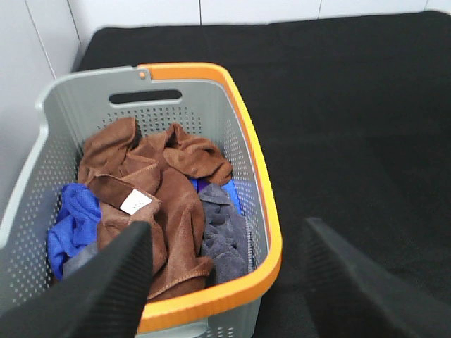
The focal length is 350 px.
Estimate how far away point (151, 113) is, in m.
0.565
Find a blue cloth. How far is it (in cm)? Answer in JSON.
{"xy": [74, 215], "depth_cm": 45.3}
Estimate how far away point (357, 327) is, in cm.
7.6
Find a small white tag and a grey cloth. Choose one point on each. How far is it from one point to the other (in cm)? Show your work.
Small white tag: at (135, 203), depth ≈ 41.4 cm
Grey cloth: at (230, 258), depth ≈ 38.3 cm
Offset across the image ≈ 12.5 cm
Depth offset = 41.4 − 38.3 = 3.1 cm
Total distance = √(offset across the image² + depth offset²) = √(12.5² + 3.1²) = 12.9 cm
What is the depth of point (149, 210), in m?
0.377
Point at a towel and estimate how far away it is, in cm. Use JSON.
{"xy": [163, 191], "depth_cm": 48.2}
